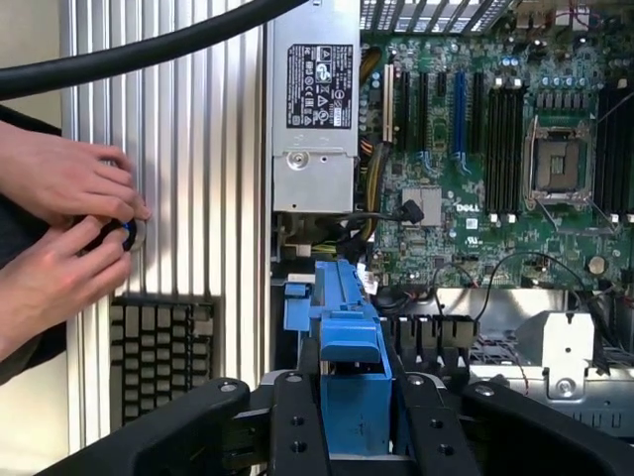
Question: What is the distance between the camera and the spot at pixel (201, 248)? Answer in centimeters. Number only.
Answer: 48.4

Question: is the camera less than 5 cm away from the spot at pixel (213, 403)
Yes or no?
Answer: No

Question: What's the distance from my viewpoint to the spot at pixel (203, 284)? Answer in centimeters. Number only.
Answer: 48.6

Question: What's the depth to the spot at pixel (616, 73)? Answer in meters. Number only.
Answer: 0.438

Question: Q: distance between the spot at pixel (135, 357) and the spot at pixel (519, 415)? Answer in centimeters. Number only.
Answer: 46.5

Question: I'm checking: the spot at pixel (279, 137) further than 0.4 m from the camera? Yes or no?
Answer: No

